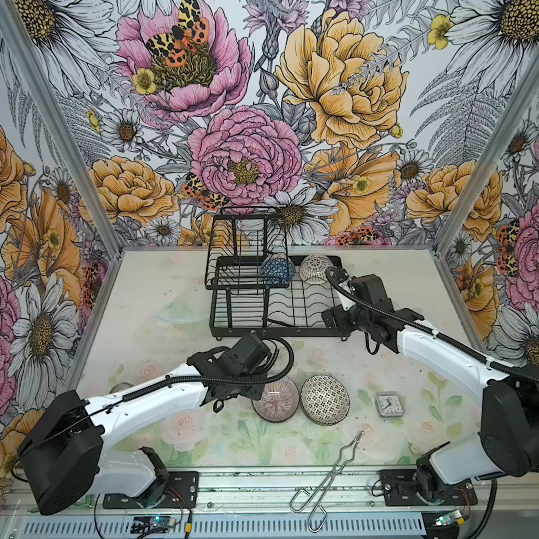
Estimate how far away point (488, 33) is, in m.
0.780
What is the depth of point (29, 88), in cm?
81.7
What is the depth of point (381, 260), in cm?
121.7
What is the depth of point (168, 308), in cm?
107.6
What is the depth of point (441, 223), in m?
1.207
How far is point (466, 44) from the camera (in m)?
0.799
